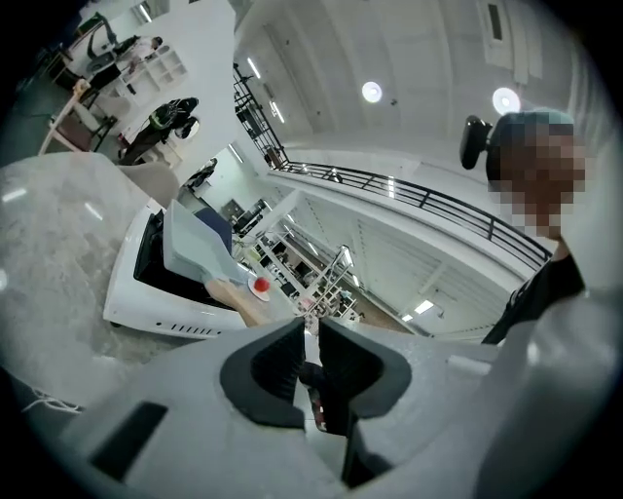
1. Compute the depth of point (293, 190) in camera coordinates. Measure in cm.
362.1 cm
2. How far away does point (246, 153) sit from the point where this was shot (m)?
4.174 m
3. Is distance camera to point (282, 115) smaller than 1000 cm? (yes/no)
yes
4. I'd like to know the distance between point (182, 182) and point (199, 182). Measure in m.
1.994 m
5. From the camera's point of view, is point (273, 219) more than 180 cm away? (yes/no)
yes
